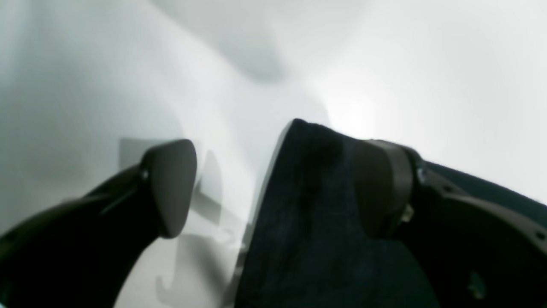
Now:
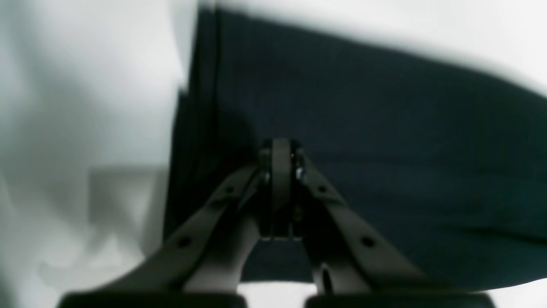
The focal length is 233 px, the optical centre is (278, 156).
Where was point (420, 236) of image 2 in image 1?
out of view
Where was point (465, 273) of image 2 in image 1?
out of view
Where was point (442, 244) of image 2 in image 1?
out of view
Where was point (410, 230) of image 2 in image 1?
out of view
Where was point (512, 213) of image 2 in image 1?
out of view
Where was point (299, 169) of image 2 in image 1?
on the gripper
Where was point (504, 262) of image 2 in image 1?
out of view
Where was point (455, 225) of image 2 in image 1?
out of view
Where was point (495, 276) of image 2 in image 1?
out of view
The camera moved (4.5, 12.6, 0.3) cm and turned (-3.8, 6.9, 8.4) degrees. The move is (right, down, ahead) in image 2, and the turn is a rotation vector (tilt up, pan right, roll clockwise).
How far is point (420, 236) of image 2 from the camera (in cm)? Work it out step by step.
In image 1: out of view, so can't triangulate
Depth ~ 16.7 cm
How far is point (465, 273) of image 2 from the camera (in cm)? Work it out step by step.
In image 1: out of view, so can't triangulate
Depth ~ 17.0 cm
